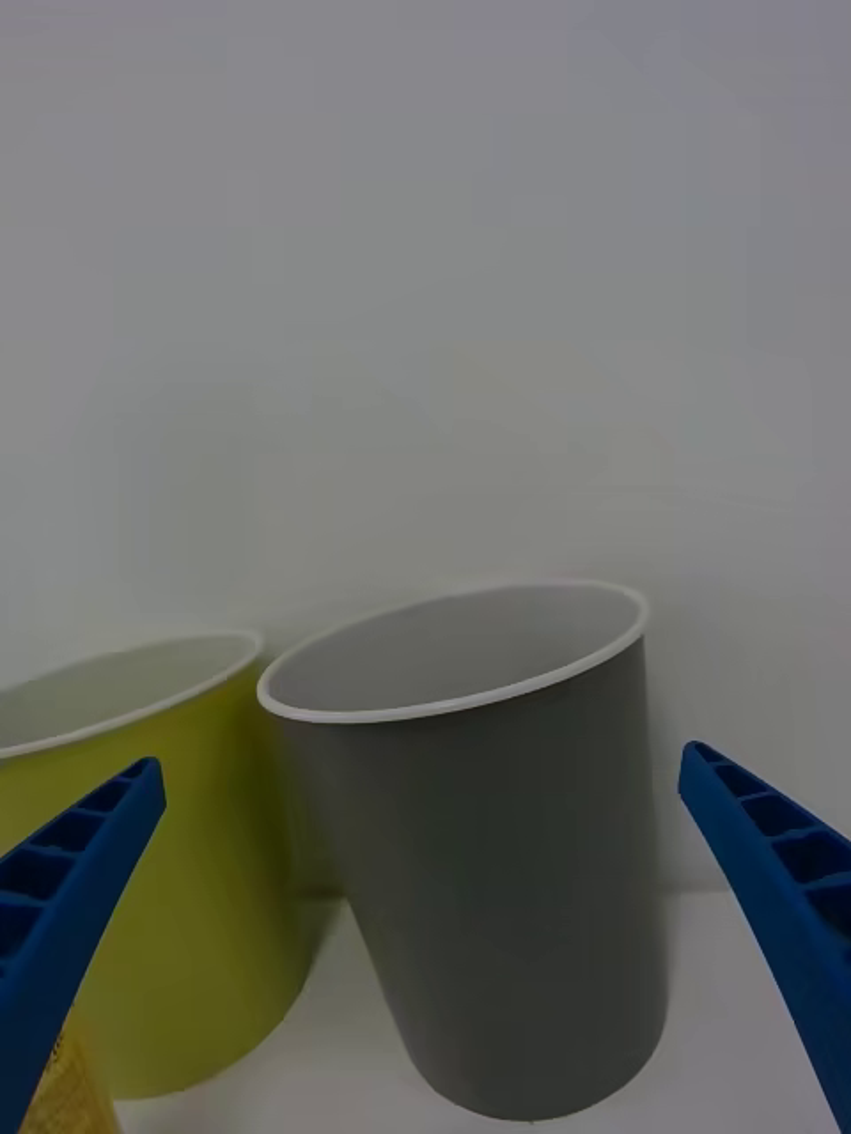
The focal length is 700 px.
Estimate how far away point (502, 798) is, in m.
0.296
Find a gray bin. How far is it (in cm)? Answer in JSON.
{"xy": [515, 885], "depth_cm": 31.0}
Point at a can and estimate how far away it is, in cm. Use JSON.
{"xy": [82, 1085], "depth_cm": 25.9}
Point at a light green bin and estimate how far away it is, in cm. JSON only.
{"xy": [213, 885], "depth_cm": 39.7}
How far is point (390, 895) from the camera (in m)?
0.326
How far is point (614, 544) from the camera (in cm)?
44.4
